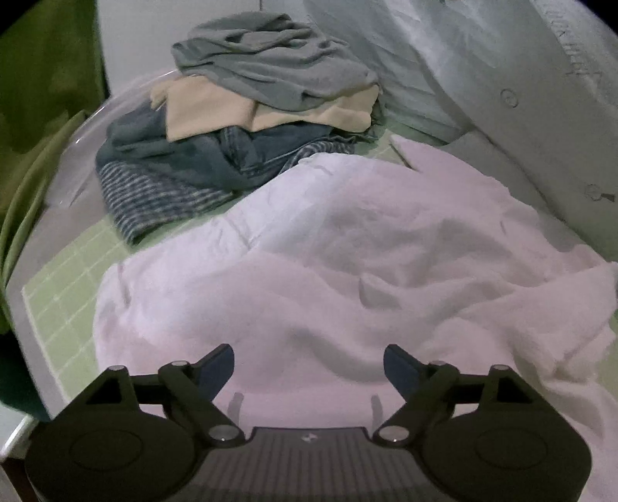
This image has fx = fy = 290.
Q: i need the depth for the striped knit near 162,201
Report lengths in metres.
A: 0.276 m
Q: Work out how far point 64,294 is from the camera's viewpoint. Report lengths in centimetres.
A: 22.6 cm
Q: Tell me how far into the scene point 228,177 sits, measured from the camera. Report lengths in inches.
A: 11.2 in
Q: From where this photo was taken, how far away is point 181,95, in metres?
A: 0.259 m
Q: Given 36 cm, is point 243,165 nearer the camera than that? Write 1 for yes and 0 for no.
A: 1
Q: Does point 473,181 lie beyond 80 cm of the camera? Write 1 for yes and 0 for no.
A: 0
